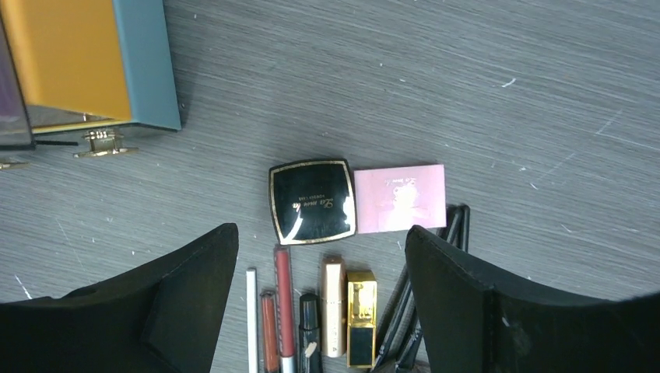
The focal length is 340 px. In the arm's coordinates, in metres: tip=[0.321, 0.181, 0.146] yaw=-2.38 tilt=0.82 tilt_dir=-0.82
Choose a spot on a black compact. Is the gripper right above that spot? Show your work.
Black compact: pixel (312, 197)
Where the gripper would land: (319, 206)
Gap right in the picture: about -0.006 m
Gap up in the picture: about 0.007 m
Picture right, in the arm's axes = (cos(yaw), sin(yaw)) = (cos(-2.38), sin(-2.38)) = (-0.724, -0.690)
Picture up, in the arm's axes = (-sin(yaw), cos(yaw)) = (0.690, -0.724)
Move = gap right * picture right + gap up * picture up = -0.006 * (-0.724, -0.690) + 0.007 * (0.690, -0.724) = (0.009, -0.001) m
New position = tip + move = (0.321, 0.181) + (0.009, -0.001) = (0.330, 0.180) m
Distance to move = sqrt(0.009^2 + (-0.001)^2) = 0.009 m
Lined up (within 0.02 m)? 0.009 < 0.02, so yes
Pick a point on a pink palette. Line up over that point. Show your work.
Pink palette: pixel (399, 193)
Where the gripper would land: (319, 206)
Gap right in the picture: about 0.064 m
Gap up in the picture: about 0.009 m
Picture right, in the arm's axes = (cos(yaw), sin(yaw)) = (cos(-2.38), sin(-2.38)) = (-0.724, -0.690)
Picture up, in the arm's axes = (-sin(yaw), cos(yaw)) = (0.690, -0.724)
Move = gap right * picture right + gap up * picture up = 0.064 * (-0.724, -0.690) + 0.009 * (0.690, -0.724) = (-0.040, -0.051) m
New position = tip + move = (0.321, 0.181) + (-0.040, -0.051) = (0.281, 0.130) m
Distance to move = sqrt((-0.040)^2 + (-0.051)^2) = 0.065 m
Lined up to begin with (within 0.02 m)? 0.065 >= 0.02, so no
